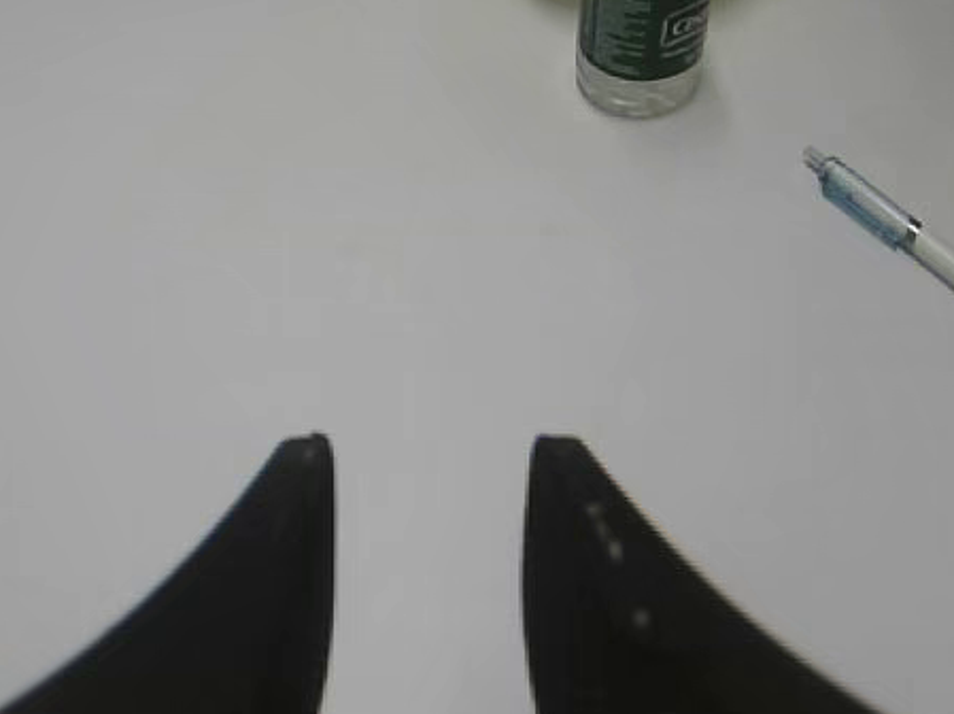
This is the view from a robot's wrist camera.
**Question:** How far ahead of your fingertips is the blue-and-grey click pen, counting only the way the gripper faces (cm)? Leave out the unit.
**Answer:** 33.2

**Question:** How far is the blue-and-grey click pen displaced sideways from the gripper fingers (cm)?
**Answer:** 18.6 to the right

